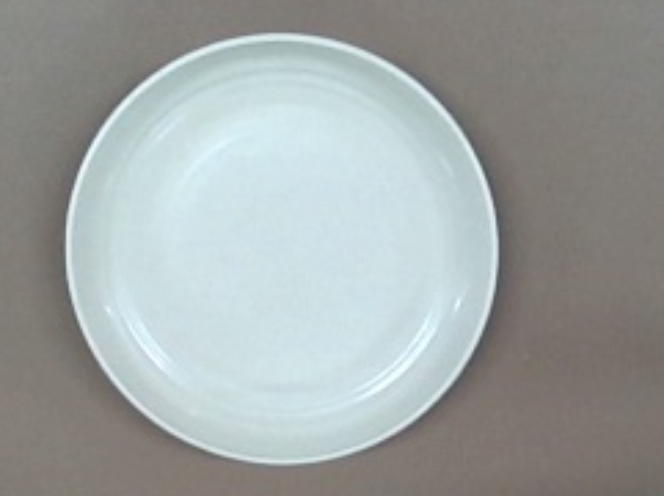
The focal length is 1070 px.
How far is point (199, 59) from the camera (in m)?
0.466
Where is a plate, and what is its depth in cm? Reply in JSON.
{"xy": [279, 238], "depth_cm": 50.7}
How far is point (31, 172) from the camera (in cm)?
50.1
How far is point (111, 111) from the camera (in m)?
0.494
